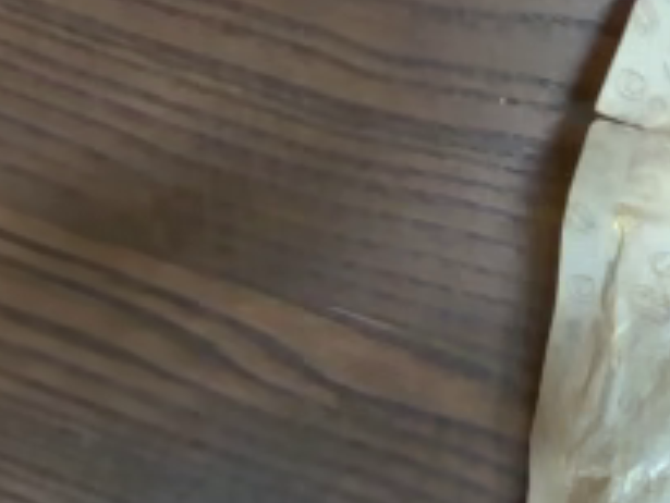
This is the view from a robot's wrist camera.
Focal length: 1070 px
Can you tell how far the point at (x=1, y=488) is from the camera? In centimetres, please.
22.6 centimetres

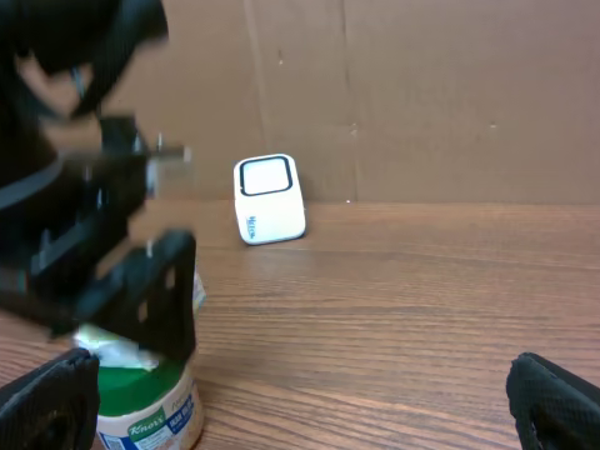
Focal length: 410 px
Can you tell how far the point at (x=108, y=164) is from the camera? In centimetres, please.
22.3 centimetres

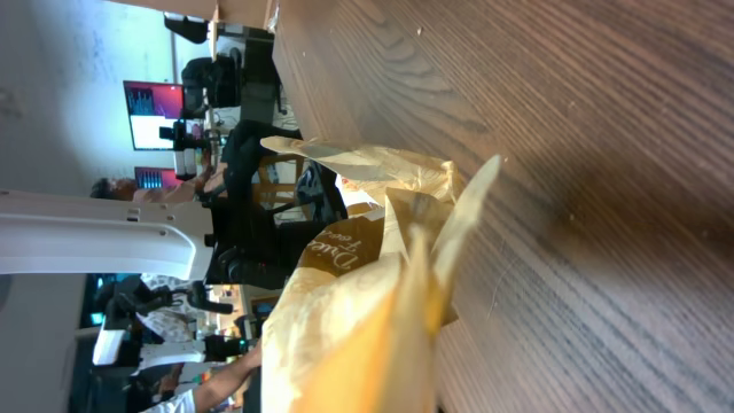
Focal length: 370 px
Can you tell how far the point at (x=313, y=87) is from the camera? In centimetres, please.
58.8 centimetres

